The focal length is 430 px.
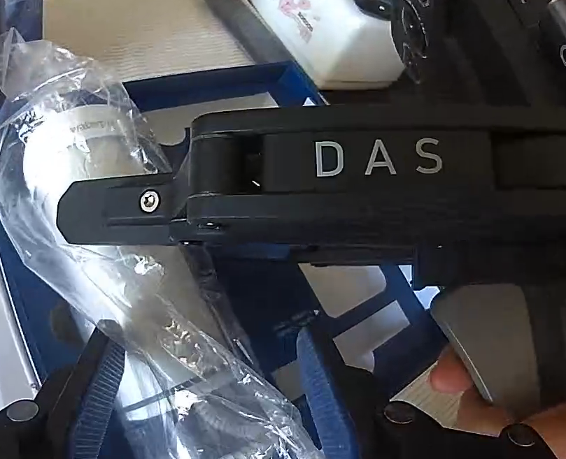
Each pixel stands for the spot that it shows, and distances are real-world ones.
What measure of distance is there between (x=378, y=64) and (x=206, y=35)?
16.9cm

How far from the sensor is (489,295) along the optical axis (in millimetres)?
102

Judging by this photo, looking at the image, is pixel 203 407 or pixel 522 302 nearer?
pixel 522 302

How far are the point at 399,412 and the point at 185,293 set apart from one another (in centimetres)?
8.2

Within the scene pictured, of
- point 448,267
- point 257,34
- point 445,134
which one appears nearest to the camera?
point 445,134

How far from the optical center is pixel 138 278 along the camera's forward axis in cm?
13.5

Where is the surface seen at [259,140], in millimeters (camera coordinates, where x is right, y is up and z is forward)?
(-4, 15, 72)

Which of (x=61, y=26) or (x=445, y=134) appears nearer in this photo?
(x=445, y=134)

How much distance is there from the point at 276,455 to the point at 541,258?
0.331 feet

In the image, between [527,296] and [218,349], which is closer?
[527,296]

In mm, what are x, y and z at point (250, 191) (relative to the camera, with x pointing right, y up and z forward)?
(-6, 7, 73)

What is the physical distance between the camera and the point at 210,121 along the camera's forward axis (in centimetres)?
7.2

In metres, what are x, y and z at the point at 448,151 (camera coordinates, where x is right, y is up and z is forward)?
(0.027, 0.012, 0.066)

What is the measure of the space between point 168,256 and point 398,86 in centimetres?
39.3

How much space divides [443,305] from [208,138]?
75mm

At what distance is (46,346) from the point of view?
0.434 ft

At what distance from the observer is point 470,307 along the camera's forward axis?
10.4cm

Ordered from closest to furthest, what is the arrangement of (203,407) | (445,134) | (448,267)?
(445,134) < (448,267) < (203,407)

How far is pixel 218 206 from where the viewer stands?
0.072 meters

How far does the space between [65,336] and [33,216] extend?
4.5 centimetres

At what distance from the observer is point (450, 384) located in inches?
4.69

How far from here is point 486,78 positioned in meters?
0.097

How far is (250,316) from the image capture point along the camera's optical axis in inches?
7.23
